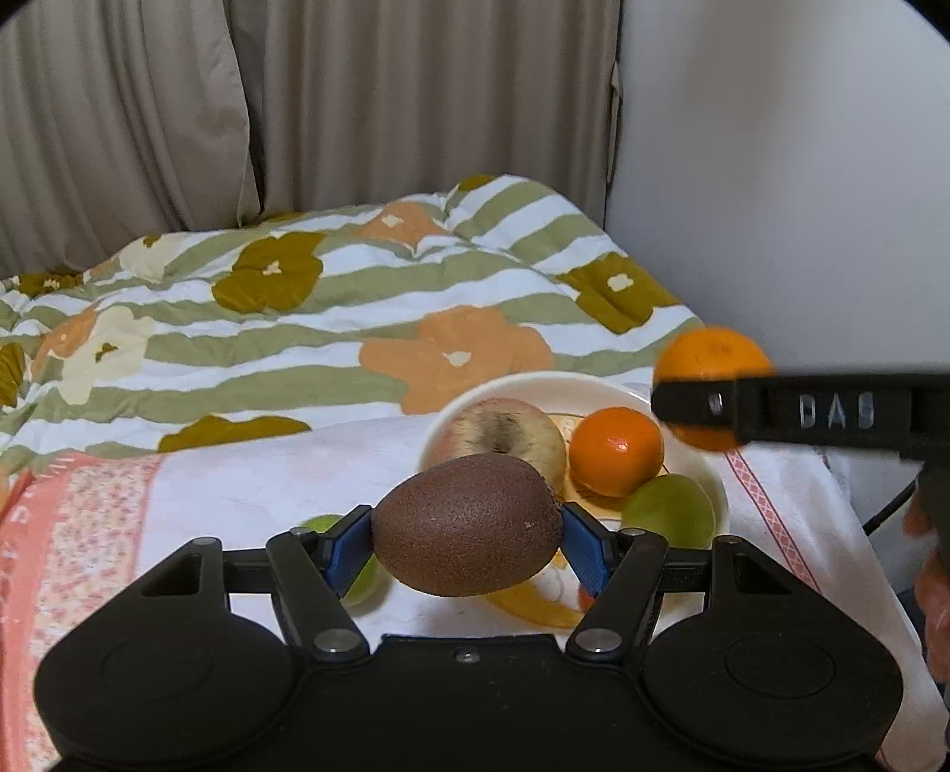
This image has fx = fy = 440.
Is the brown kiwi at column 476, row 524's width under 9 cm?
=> Yes
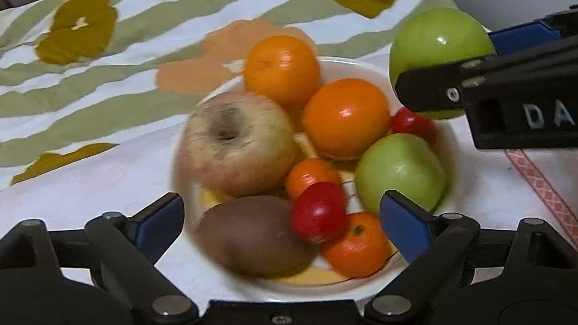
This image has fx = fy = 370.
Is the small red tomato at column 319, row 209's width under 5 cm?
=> Yes
